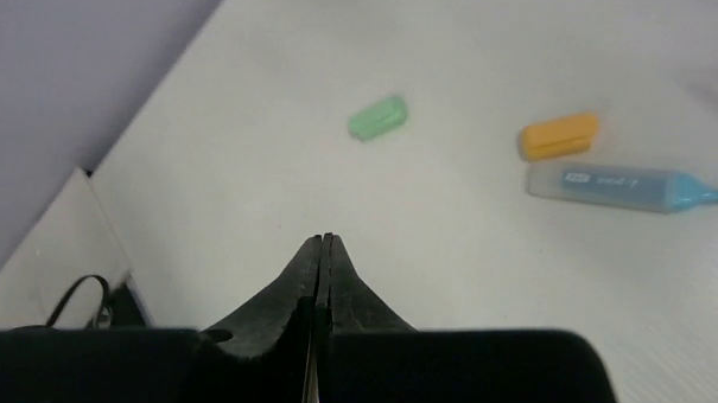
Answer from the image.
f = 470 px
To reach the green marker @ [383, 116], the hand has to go right.
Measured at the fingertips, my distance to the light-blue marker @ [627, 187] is 0.22 m.
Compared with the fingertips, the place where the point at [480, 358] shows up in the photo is lower.
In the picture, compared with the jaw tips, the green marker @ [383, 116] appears higher.
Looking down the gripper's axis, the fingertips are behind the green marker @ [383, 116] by 0.20 m.
